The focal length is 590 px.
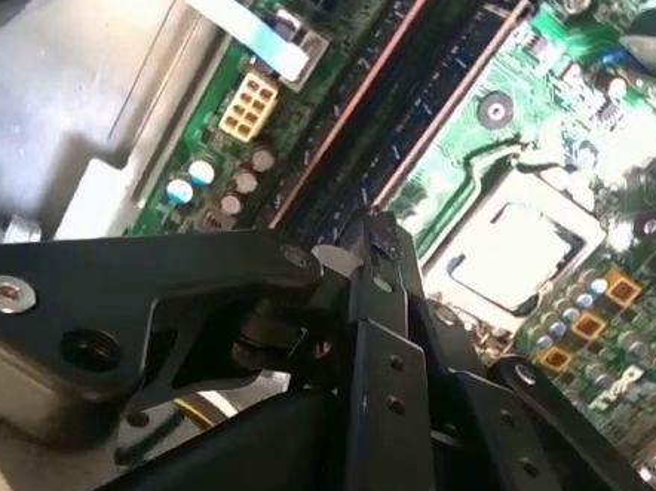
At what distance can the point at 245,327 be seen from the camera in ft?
0.35

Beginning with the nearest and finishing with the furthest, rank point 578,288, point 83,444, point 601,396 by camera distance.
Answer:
point 83,444 → point 578,288 → point 601,396

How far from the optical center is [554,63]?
0.18m

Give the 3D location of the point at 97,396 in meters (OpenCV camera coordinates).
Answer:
(-0.025, 0.017, 0.065)

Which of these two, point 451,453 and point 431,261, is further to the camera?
point 431,261

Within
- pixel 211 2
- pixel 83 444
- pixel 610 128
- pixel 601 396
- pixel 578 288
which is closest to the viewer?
pixel 83 444

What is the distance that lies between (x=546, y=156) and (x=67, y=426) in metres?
0.17

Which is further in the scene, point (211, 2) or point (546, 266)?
point (546, 266)

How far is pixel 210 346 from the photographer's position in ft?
0.34

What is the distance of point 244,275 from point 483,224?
0.12m

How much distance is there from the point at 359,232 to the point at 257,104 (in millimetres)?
60

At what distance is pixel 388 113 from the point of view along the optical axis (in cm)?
18.3

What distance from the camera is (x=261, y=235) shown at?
4.45 inches

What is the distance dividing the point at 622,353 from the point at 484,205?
97mm

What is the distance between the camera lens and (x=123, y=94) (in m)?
0.20

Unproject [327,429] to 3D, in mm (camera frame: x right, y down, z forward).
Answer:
(0, 26, 81)

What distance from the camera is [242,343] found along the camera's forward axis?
10.7cm

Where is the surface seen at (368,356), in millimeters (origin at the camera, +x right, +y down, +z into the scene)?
(6, 17, 89)

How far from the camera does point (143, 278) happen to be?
0.278 feet

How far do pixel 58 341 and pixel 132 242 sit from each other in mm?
27

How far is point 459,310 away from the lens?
0.717 ft

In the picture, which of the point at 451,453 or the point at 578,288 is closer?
the point at 451,453

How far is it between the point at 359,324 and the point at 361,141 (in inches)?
3.95
